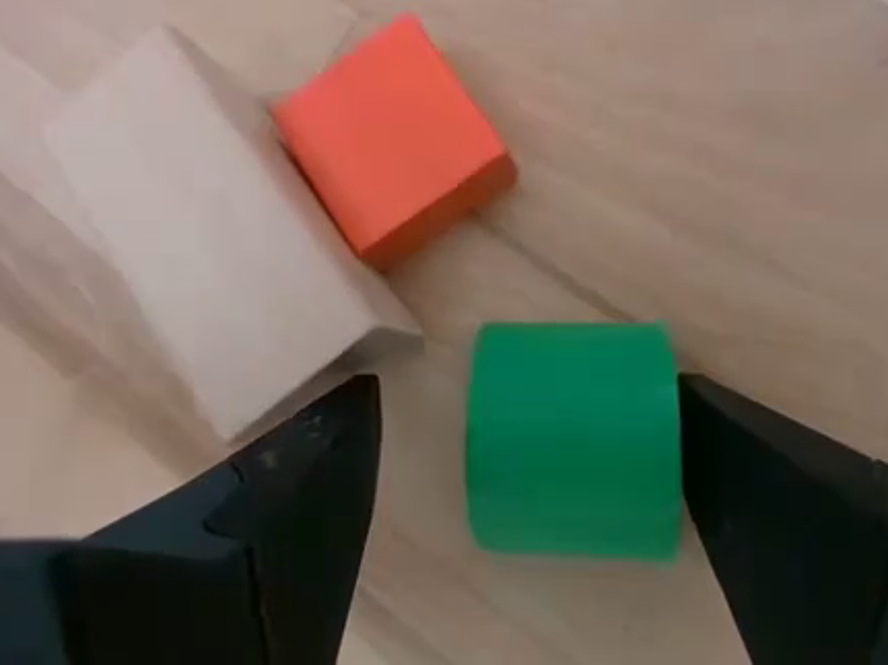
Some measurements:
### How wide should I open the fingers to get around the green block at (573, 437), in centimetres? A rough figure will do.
For the green block at (573, 437), the width is 3 centimetres.

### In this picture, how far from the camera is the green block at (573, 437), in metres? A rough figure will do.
Looking through the camera, the green block at (573, 437) is about 0.09 metres away.

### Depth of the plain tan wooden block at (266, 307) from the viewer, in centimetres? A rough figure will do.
The z-distance from the camera to the plain tan wooden block at (266, 307) is 9 centimetres.

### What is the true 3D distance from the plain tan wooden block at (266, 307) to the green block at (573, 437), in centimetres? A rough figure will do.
Taking depth into account, the plain tan wooden block at (266, 307) and the green block at (573, 437) are 5 centimetres apart.

